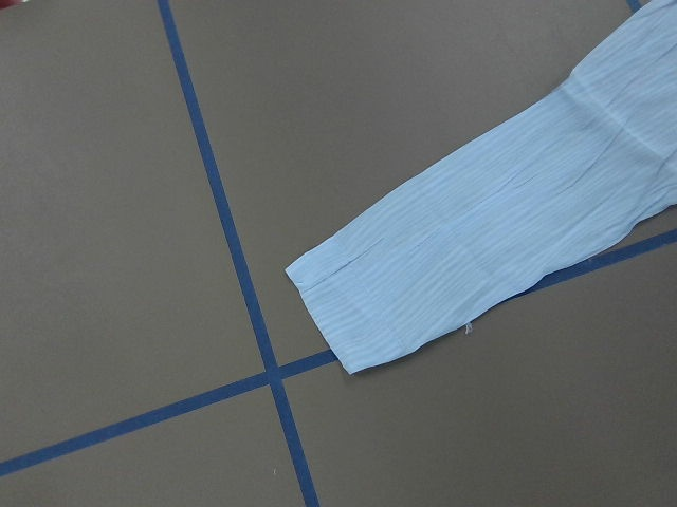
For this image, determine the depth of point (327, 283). The depth is 39.4 centimeters.
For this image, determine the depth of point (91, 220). The depth is 41.4 centimeters.
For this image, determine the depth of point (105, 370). The depth is 38.9 centimeters.
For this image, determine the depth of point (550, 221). The depth is 39.8 centimeters.
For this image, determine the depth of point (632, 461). The depth is 36.3 centimeters.
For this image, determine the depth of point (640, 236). The depth is 39.5 centimeters.
